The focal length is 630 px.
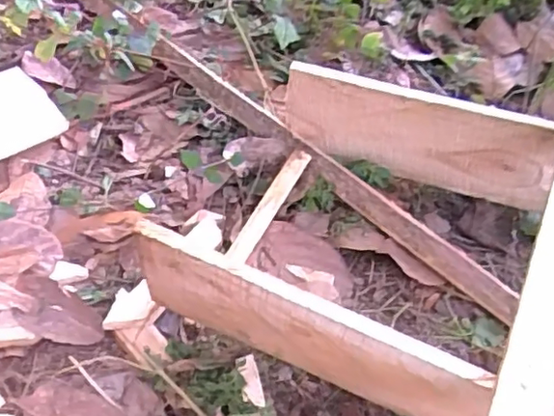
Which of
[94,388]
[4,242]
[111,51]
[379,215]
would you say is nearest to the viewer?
[94,388]

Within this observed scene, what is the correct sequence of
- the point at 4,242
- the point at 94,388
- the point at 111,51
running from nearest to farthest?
the point at 94,388 → the point at 4,242 → the point at 111,51

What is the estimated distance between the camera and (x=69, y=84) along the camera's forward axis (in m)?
0.79

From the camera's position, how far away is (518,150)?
64.6 centimetres

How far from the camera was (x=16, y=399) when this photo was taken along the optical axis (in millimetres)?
511

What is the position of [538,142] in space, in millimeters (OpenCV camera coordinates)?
(259, -65, 630)

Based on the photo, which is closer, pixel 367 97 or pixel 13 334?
pixel 13 334

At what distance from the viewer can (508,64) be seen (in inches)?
36.21

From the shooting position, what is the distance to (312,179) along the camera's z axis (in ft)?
2.29

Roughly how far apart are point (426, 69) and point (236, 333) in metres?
0.52

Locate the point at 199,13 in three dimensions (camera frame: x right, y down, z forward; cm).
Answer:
(-11.3, -28.4, 92.3)

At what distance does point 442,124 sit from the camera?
2.138 ft

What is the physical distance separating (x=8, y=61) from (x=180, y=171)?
11.78 inches

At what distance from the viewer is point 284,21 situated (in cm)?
82.9

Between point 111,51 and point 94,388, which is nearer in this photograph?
point 94,388

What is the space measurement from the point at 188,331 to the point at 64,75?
40.8cm

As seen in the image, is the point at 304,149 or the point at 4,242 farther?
the point at 304,149

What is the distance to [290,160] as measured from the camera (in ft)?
2.27

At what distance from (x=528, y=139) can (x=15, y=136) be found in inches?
22.06

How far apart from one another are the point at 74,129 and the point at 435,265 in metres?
0.44

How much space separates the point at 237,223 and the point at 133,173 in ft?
0.47

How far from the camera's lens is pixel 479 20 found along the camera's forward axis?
977mm

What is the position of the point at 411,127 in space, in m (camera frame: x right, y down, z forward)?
(0.142, -0.084, 0.668)
